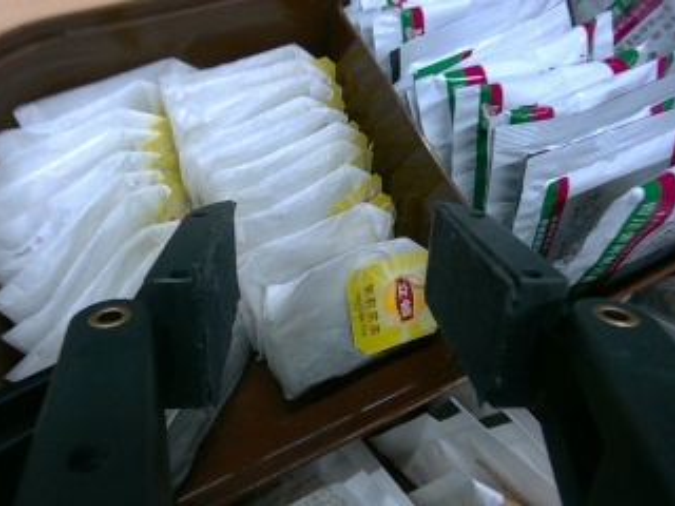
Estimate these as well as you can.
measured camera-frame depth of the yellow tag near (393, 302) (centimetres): 14.2
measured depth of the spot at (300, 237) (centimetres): 13.4
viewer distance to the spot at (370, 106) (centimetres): 15.3
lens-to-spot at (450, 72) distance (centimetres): 14.4
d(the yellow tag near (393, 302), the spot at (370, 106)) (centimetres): 6.5
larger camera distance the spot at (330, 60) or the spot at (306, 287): spot at (330, 60)
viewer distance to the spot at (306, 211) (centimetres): 13.6
